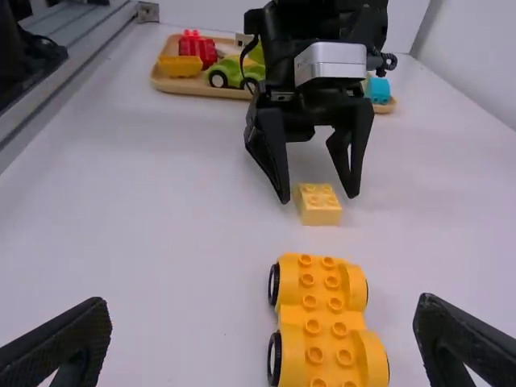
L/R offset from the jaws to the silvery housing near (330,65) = right by 1.9 inches
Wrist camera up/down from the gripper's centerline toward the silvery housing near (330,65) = up
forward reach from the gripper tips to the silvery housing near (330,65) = 6.4 inches
